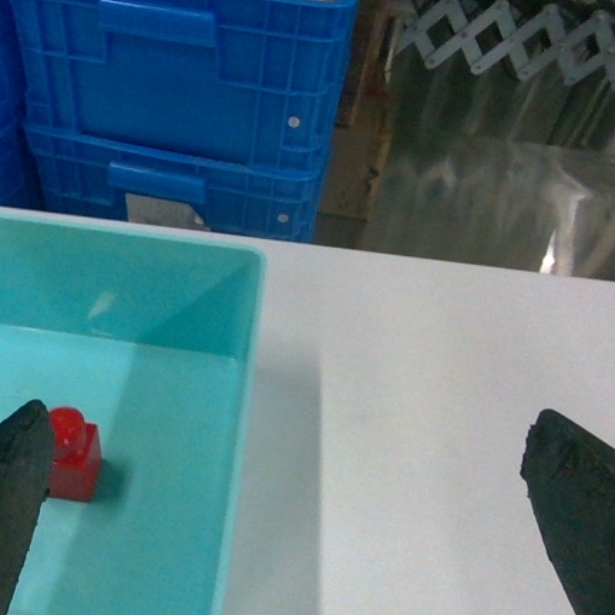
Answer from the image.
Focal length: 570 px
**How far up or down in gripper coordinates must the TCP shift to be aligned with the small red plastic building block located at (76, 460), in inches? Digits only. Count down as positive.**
6.6

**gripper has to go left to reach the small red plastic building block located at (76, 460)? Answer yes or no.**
yes

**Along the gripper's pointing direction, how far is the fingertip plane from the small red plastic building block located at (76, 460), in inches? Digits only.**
5.9

